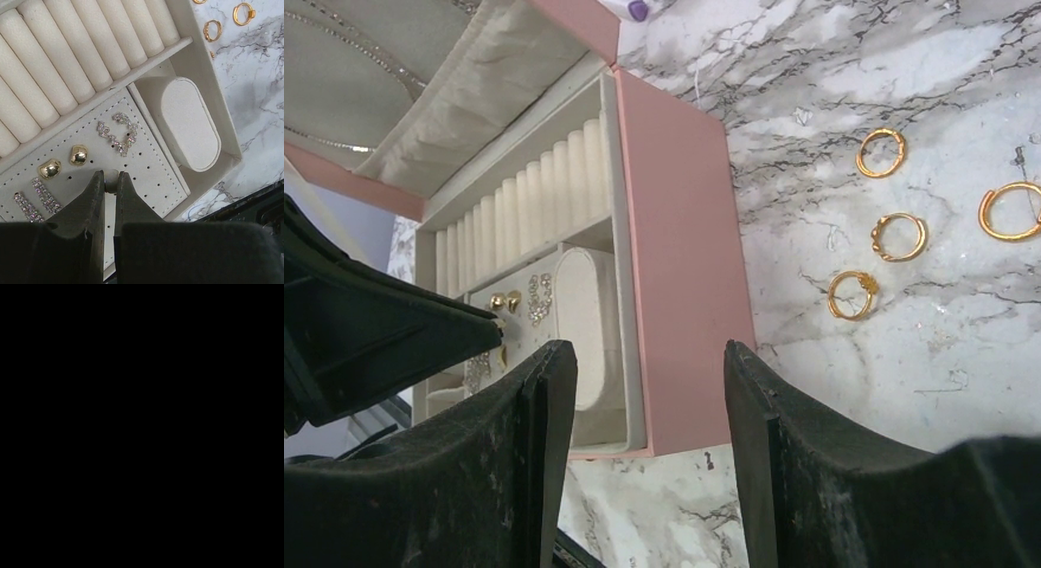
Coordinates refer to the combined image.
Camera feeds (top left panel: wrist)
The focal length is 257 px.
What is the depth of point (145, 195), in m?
0.178
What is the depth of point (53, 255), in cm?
4.1
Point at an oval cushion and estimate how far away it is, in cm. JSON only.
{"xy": [185, 121], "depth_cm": 16.5}
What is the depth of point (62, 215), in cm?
8.4
